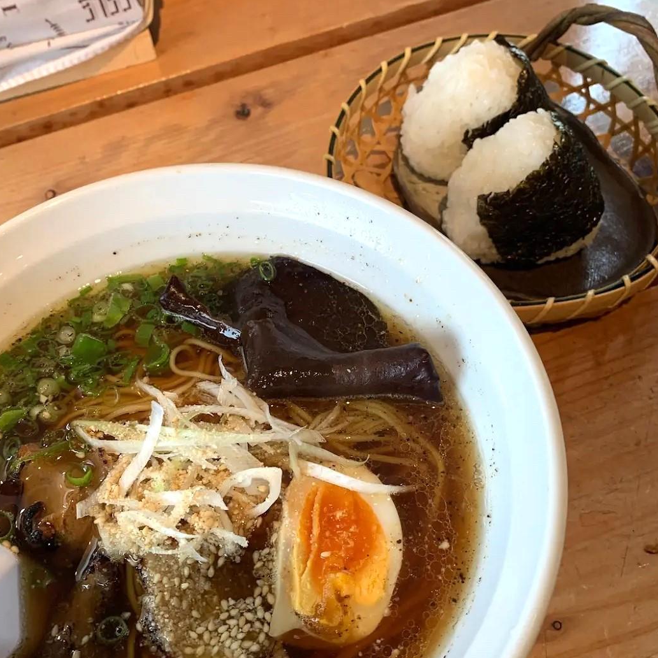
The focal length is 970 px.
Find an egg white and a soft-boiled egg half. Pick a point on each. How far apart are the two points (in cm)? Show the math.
Egg white: pixel (286, 568), depth ≈ 29.2 cm
Soft-boiled egg half: pixel (335, 560), depth ≈ 28.7 cm
Offset in the image plane ≈ 1.5 cm
Depth offset = 29.2 − 28.7 = 0.5 cm
Distance = √(offset in the image plane² + depth offset²) = √(1.5² + 0.5²) = 1.6 cm
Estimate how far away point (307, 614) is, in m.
0.288
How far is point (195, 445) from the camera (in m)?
0.298
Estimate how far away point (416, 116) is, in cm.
36.4
